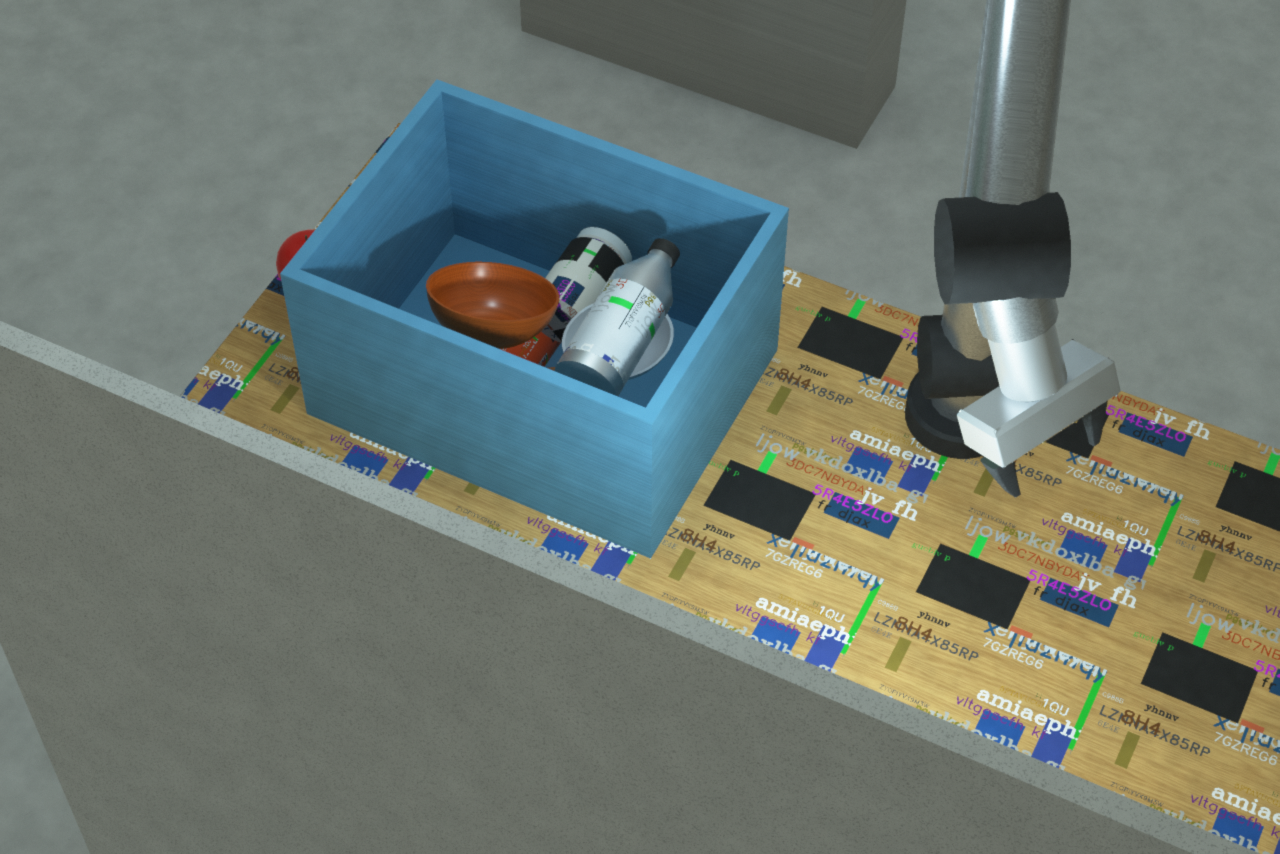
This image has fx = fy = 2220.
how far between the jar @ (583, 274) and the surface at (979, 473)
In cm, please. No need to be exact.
45
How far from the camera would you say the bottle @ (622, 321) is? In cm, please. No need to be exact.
213
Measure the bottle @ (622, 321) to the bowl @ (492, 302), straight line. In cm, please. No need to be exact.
19
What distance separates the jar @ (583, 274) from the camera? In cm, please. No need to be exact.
226
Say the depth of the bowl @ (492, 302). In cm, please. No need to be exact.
226
